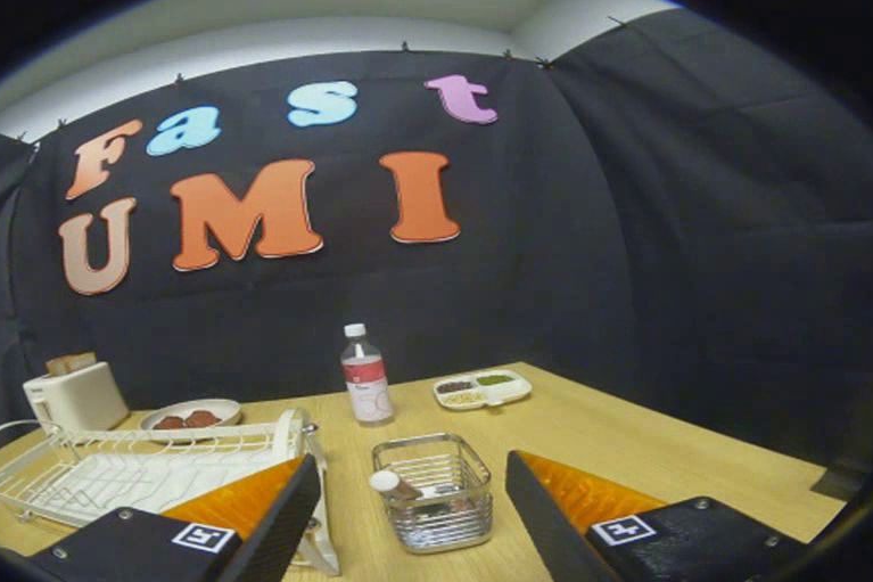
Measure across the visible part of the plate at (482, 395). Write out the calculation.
Physical span ≈ 15.7 cm
Opposite edges: (435, 395), (528, 383)
Span in the image = √((528 − 435)² + (395 − 383)²) = 94 px
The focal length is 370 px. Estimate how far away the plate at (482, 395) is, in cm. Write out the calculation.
Depth = focal length × physical span / span in the image = 370 × 15.7 / 94 = 61.8 cm
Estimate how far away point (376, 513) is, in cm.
30.5
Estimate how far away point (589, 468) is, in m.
0.304
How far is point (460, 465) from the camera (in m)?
0.296
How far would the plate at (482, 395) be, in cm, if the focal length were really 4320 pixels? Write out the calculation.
Depth = focal length × physical span / span in the image = 4320 × 15.7 / 94 = 721.5 cm
